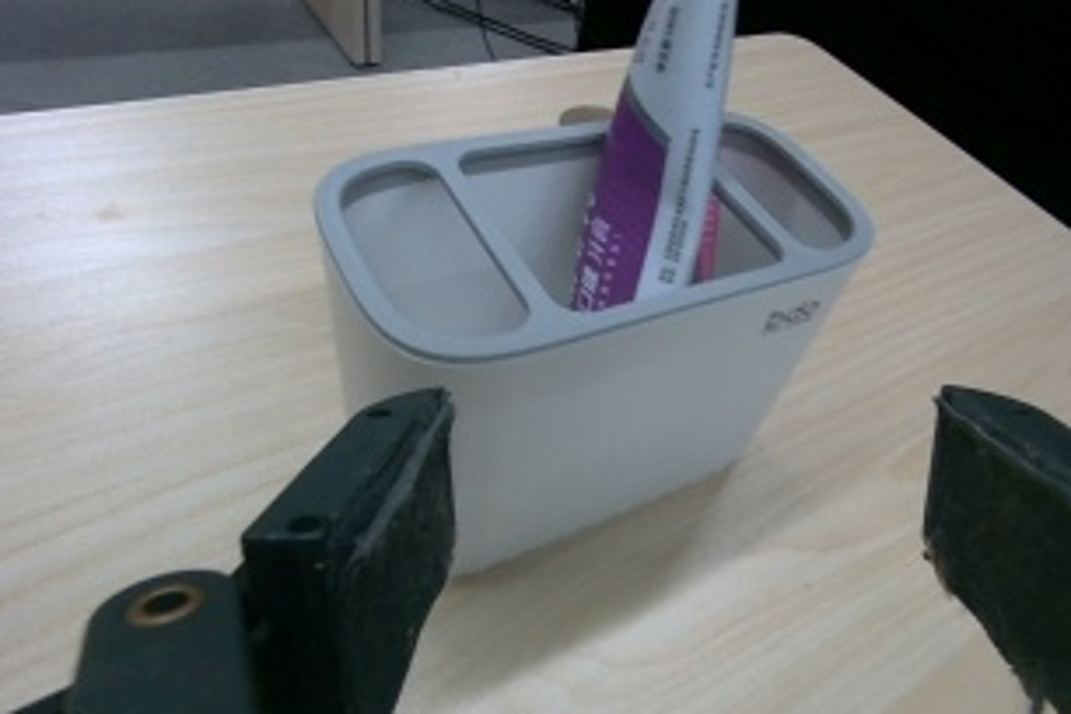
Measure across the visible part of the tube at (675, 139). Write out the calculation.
Actual size ≈ 3.4 cm
Edges: (606, 128), (720, 146)
Size in pixels = √((720 − 606)² + (146 − 128)²) = 115 px
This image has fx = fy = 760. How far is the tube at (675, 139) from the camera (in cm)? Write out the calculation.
Depth = focal length × actual size / size in pixels = 760 × 3.4 / 115 = 22.5 cm
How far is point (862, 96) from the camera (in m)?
0.56
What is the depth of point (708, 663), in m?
0.25
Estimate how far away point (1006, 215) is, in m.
0.49
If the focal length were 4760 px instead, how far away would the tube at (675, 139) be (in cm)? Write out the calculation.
Depth = focal length × actual size / size in pixels = 4760 × 3.4 / 115 = 140.7 cm
